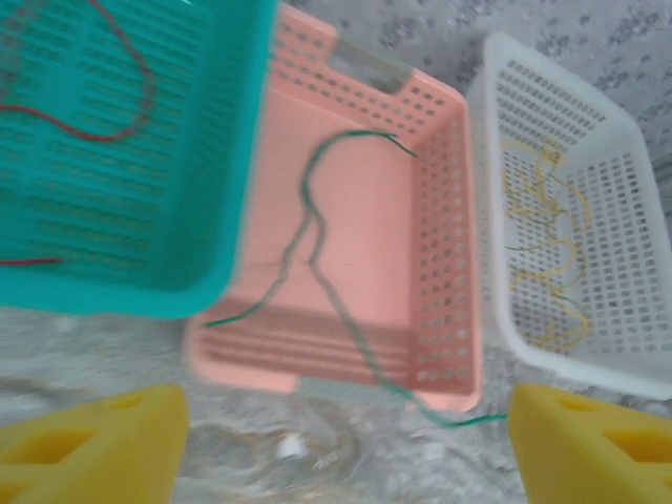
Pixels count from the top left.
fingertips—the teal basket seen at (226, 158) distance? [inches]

8 inches.

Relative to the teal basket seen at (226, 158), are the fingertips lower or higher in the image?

Lower.

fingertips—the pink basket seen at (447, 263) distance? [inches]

11 inches.

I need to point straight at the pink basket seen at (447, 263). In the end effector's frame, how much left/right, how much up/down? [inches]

Right 4 inches, down 4 inches.

